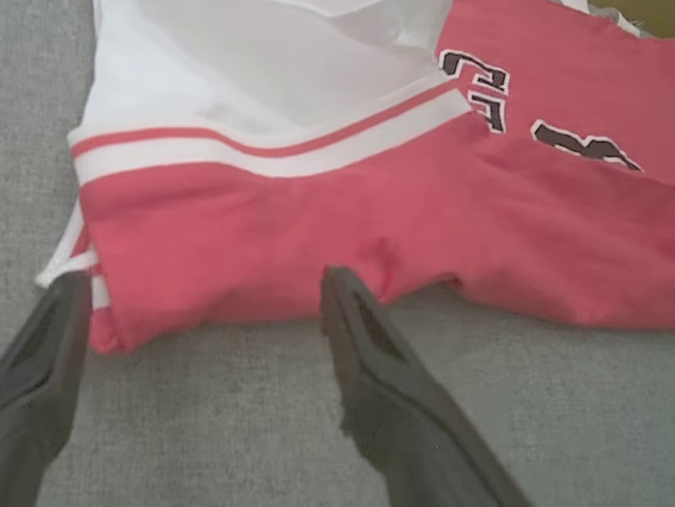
Answer this for the image: pixel (667, 12) closer to the camera than pixel (656, 250)? Answer yes or no.
Answer:
no
In this picture, how far from the camera is pixel (45, 271), in mm?
Answer:
133
Pixel (335, 249) and pixel (357, 93): distance, in mm?
Answer:
59
